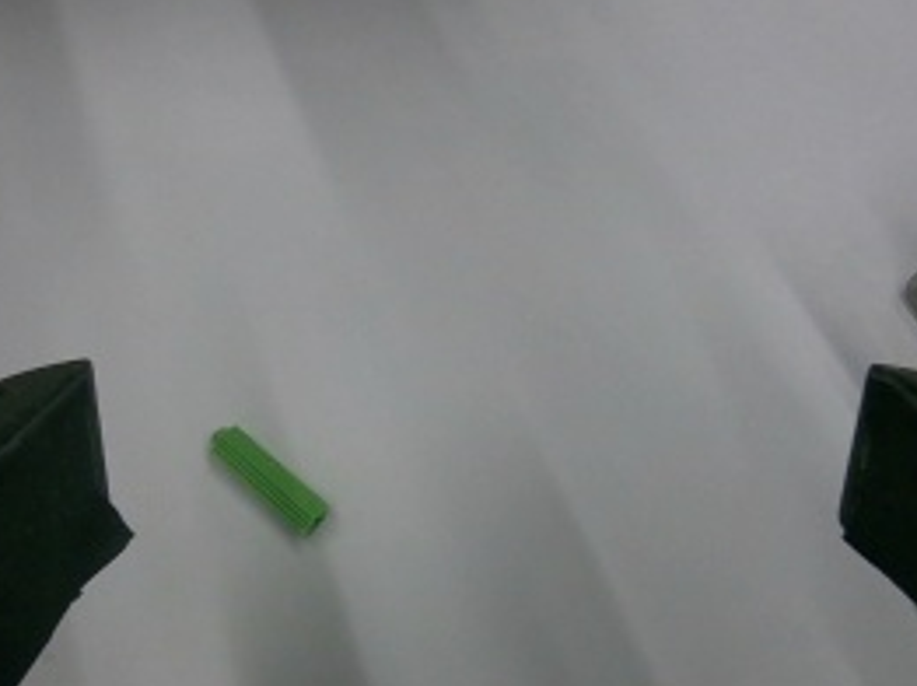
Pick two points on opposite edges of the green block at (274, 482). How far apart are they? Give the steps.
True size ≈ 2.5 cm
Edges: (219, 431), (319, 524)
Size in the image = √((319 − 219)² + (524 − 431)²) = 137 px
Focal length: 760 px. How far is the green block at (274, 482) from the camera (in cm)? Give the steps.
Depth = focal length × true size / size in the image = 760 × 2.5 / 137 = 13.9 cm
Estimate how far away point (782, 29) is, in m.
0.20
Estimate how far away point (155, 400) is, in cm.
14.7
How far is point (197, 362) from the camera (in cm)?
15.1
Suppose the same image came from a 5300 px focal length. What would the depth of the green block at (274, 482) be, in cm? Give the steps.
Depth = focal length × true size / size in the image = 5300 × 2.5 / 137 = 96.7 cm
